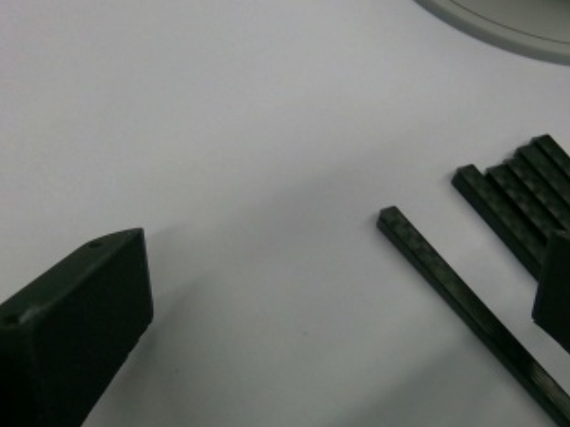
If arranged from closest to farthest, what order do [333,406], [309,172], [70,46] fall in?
[333,406] < [309,172] < [70,46]

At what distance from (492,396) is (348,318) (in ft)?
0.129

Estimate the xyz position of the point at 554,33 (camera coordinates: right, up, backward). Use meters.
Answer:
(0.096, 0.064, -0.136)

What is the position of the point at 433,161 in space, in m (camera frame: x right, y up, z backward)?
(0.046, 0.016, -0.119)

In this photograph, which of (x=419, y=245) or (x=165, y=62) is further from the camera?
(x=165, y=62)

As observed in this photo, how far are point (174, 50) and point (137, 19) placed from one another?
21 mm

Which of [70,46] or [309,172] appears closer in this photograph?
[309,172]

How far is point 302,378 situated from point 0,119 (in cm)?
12.1

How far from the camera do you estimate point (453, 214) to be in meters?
0.112

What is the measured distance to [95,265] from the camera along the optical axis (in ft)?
0.228

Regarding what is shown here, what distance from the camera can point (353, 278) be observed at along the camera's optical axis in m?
0.105

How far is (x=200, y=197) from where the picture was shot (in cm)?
11.5

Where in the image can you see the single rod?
(468, 302)

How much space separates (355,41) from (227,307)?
10.2 centimetres

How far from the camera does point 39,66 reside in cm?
13.7

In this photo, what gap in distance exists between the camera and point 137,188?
117 millimetres

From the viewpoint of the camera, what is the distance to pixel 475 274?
0.344 ft

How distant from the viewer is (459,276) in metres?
0.102
